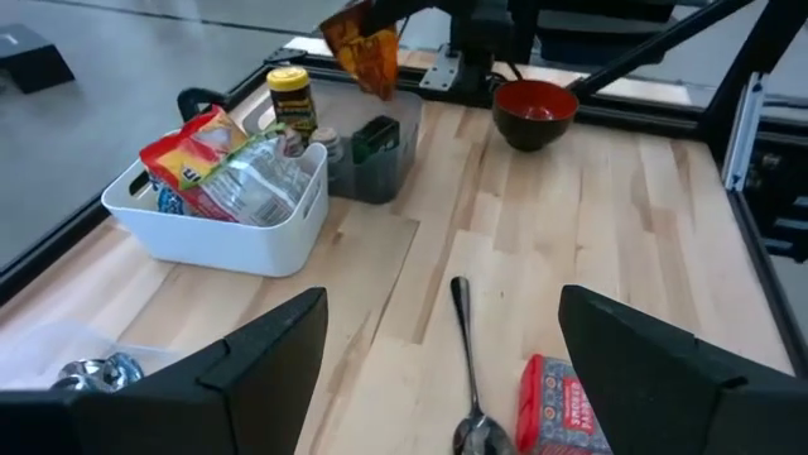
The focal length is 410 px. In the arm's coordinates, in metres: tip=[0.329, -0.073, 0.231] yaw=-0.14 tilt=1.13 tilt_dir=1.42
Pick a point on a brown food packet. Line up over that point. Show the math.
Brown food packet: at (366, 54)
Where the gripper would land: below the picture
Offset right in the picture ≈ -0.050 m
Offset up in the picture ≈ 0.365 m
Picture right, in the arm's axes = (cos(yaw), sin(yaw)) = (cos(-0.14), sin(-0.14)) = (0.990, -0.140)
Picture up, in the arm's axes = (-sin(yaw), cos(yaw)) = (0.140, 0.990)
Move = offset right × picture right + offset up × picture up = -0.050 × (0.990, -0.140) + 0.365 × (0.140, 0.990) = (0.002, 0.368) m
Goal = tip + move = (0.329, -0.073) + (0.002, 0.368) = (0.331, 0.295) m
Length of the move = √(0.002² + 0.368²) = 0.368 m
Lined up already (within 0.02 m)? 0.368 ≥ 0.02, so no
